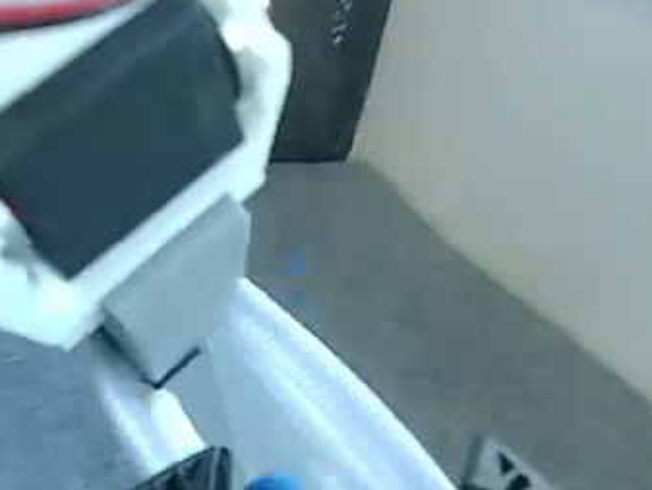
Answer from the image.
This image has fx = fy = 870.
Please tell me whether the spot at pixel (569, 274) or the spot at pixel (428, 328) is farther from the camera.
The spot at pixel (569, 274).
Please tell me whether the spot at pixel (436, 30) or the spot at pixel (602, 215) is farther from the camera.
The spot at pixel (436, 30).
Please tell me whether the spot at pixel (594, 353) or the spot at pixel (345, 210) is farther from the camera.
The spot at pixel (345, 210).
